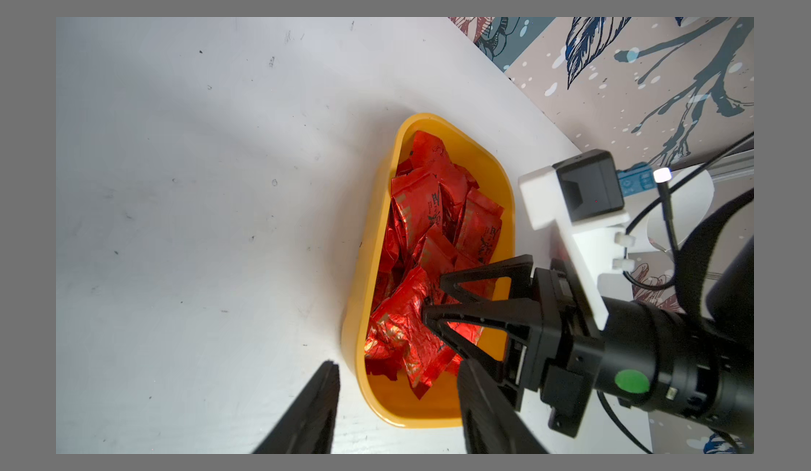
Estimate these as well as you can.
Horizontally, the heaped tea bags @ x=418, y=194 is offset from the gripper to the right.
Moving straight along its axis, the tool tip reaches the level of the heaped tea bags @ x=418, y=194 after 0.131m.
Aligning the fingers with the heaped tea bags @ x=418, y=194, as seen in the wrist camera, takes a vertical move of 0.021m up.
